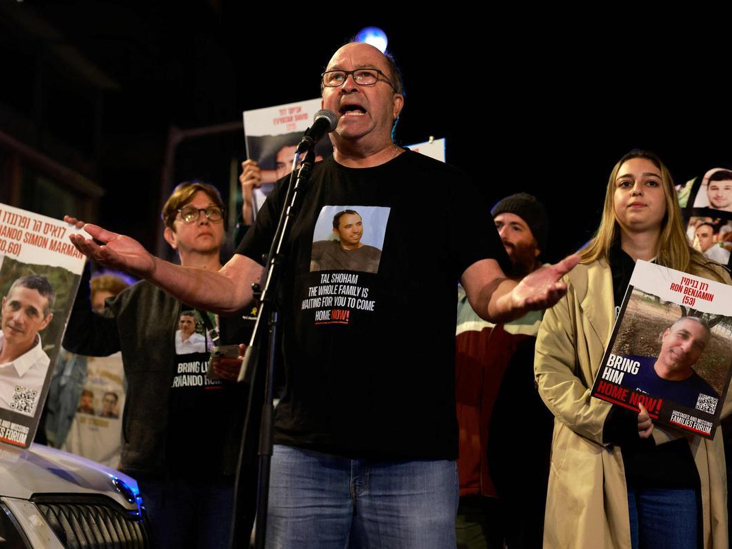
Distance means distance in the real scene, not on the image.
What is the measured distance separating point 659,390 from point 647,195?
0.85 meters

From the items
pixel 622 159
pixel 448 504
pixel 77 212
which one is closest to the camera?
pixel 448 504

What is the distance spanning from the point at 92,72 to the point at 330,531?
28.9ft

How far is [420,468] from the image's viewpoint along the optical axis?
2.02 meters

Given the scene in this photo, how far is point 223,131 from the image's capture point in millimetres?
9156

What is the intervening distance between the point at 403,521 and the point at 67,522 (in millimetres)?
1201

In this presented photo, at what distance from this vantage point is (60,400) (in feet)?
18.2

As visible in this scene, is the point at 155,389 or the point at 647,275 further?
the point at 155,389

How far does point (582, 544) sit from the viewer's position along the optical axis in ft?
8.89

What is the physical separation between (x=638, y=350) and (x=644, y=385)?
0.12 metres

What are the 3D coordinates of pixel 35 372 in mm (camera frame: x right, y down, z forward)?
(-1287, 382, 3021)

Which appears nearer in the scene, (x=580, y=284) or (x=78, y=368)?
(x=580, y=284)

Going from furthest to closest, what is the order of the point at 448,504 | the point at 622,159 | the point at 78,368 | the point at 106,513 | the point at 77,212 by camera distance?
the point at 77,212, the point at 78,368, the point at 622,159, the point at 106,513, the point at 448,504

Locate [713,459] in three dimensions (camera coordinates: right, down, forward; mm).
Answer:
(1266, 673, 2809)

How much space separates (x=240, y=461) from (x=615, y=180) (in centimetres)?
215

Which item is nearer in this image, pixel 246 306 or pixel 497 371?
pixel 246 306

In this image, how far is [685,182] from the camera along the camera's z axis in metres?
4.17

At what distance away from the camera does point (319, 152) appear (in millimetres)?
4263

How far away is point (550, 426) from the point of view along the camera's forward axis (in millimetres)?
3732

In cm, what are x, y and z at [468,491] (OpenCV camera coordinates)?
(46, 98, 350)

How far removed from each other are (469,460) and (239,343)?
117cm

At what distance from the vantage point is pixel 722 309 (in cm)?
280

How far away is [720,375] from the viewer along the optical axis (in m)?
2.76
